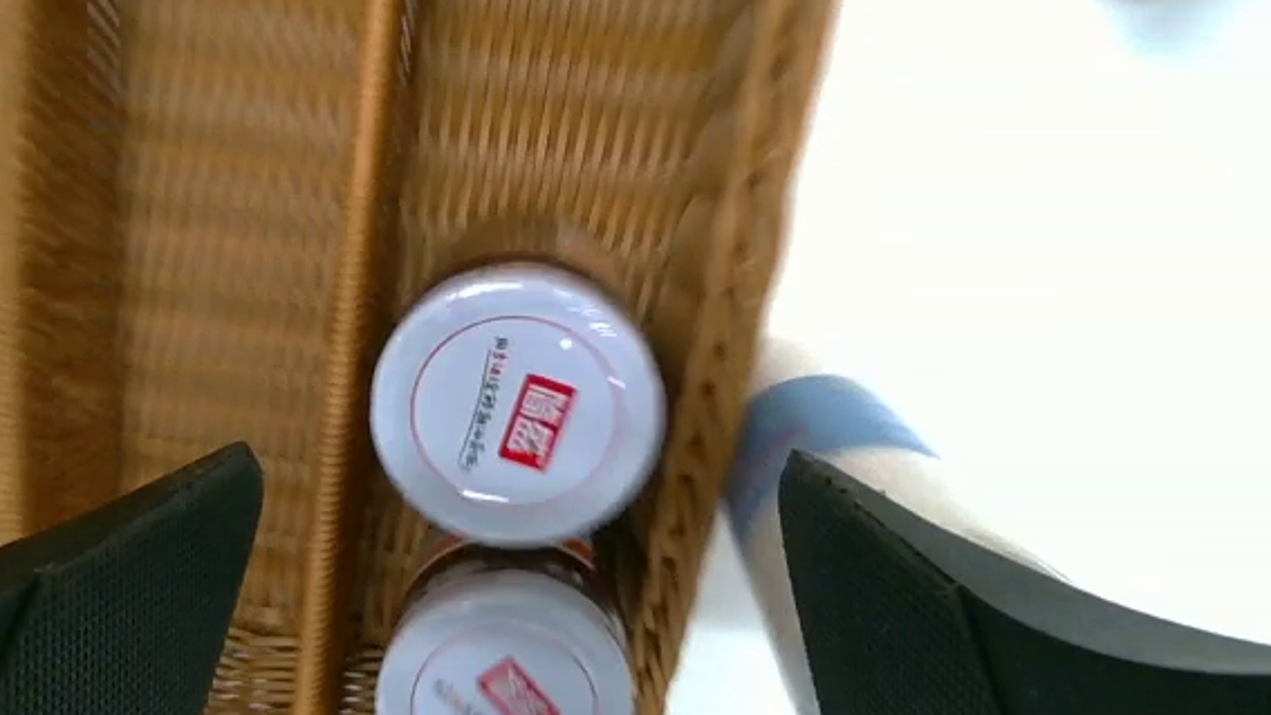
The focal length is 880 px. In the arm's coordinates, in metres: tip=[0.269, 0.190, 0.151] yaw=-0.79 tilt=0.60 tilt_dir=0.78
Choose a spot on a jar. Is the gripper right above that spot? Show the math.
Jar: pixel (505, 678)
Spot straight below the gripper: (524, 401)
Gap right in the image ≈ -0.005 m
Gap up in the image ≈ -0.069 m
Image right, in the arm's axes = (cos(yaw), sin(yaw)) = (cos(-0.79), sin(-0.79)) = (0.704, -0.710)
Image up, in the arm's axes = (-sin(yaw), cos(yaw)) = (0.710, 0.704)
Move = gap right × image right + gap up × image up = -0.005 × (0.704, -0.710) + (-0.069) × (0.710, 0.704) = (-0.053, -0.045) m
Goal = tip + move = (0.269, 0.190) + (-0.053, -0.045) = (0.216, 0.145) m
Length of the move = √((-0.053)² + (-0.045)²) = 0.070 m
Lined up (within 0.02 m)? 0.070 ≥ 0.02, so no
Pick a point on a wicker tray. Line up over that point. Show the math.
Wicker tray: pixel (191, 84)
Spot straight below the gripper: (524, 401)
Gap right in the image ≈ -0.101 m
Gap up in the image ≈ 0.065 m
Image right, in the arm's axes = (cos(yaw), sin(yaw)) = (cos(-0.79), sin(-0.79)) = (0.704, -0.710)
Image up, in the arm's axes = (-sin(yaw), cos(yaw)) = (0.710, 0.704)
Move = gap right × image right + gap up × image up = -0.101 × (0.704, -0.710) + 0.065 × (0.710, 0.704) = (-0.025, 0.117) m
Goal = tip + move = (0.269, 0.190) + (-0.025, 0.117) = (0.244, 0.307) m
Length of the move = √((-0.025)² + 0.117²) = 0.120 m
Lined up before moving (within 0.02 m)? 0.120 ≥ 0.02, so no
